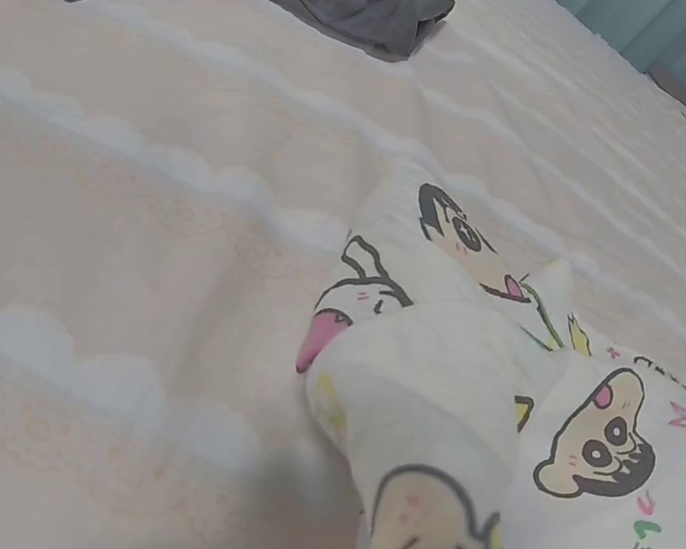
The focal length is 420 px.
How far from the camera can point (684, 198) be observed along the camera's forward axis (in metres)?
0.405

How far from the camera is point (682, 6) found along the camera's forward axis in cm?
97.7

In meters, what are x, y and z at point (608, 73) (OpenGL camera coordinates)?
(0.452, 0.373, -0.615)

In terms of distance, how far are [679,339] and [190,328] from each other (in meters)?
0.285

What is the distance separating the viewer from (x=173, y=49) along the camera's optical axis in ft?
0.608

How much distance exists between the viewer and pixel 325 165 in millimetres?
176

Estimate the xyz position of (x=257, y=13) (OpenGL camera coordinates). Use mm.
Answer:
(-55, 152, -231)

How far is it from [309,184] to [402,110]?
0.300ft

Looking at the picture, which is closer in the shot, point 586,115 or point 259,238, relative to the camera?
point 259,238

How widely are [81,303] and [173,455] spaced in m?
0.049

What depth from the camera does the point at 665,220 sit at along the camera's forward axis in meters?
0.325

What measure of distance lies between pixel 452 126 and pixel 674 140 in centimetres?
63.9

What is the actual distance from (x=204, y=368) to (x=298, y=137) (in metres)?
0.109

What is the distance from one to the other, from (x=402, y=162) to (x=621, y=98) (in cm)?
57.2

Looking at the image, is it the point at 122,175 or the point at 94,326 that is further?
the point at 122,175

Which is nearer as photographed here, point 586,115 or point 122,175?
point 122,175

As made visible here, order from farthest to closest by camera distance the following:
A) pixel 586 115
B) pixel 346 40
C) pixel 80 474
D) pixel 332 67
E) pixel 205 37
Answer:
pixel 586 115 → pixel 346 40 → pixel 332 67 → pixel 205 37 → pixel 80 474

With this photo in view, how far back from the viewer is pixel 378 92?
0.742 feet

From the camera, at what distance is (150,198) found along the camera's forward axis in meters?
0.138

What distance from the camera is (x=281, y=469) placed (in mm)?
105

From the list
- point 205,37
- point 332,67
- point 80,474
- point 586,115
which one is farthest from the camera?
point 586,115

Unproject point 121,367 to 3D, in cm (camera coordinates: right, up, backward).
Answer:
(-5.9, -2.3, -10.6)

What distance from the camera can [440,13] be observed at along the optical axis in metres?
0.292
